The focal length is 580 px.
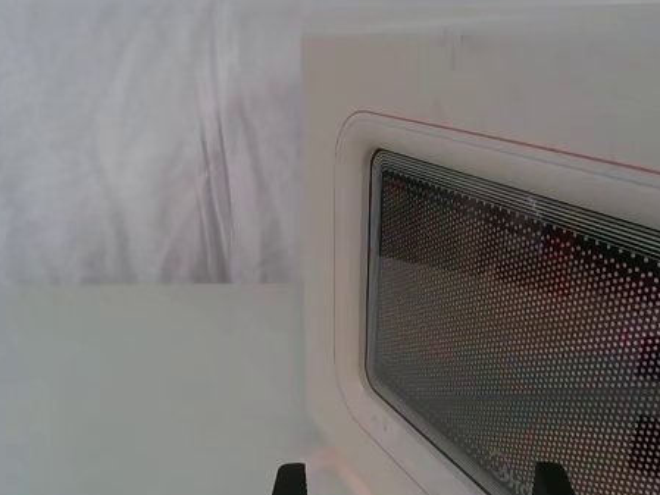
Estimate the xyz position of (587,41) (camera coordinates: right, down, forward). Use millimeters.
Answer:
(70, -56, 154)

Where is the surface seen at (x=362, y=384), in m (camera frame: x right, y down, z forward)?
(0.017, 0.073, 0.307)

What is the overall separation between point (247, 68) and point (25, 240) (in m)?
0.327

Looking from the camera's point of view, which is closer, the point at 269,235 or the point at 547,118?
the point at 547,118

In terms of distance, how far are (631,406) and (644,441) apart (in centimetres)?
1.1

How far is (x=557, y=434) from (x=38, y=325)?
50.2cm

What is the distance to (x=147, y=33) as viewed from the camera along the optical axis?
2.102ft

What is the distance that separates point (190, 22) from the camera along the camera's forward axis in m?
0.637

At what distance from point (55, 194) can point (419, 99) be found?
0.582 m

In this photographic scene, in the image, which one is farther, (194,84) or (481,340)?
(194,84)

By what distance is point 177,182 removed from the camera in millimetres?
688

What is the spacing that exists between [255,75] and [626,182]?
0.551 meters

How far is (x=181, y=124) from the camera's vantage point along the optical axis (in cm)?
66.7

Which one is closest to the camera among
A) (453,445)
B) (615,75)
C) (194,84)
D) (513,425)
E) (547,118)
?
(615,75)

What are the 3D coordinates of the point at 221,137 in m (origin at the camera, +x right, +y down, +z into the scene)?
(-0.120, -0.122, 0.671)

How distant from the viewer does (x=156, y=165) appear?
2.236 ft

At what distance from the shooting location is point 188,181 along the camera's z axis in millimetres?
687

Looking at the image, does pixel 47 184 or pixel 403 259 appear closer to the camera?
pixel 403 259

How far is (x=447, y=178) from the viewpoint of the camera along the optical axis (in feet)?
0.731

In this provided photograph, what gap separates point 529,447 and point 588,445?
2.8cm

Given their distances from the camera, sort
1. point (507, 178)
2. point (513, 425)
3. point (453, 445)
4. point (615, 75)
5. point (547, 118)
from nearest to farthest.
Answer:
1. point (615, 75)
2. point (547, 118)
3. point (507, 178)
4. point (513, 425)
5. point (453, 445)

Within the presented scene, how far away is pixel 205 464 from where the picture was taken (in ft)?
1.206

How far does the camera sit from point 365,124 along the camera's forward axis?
259 mm
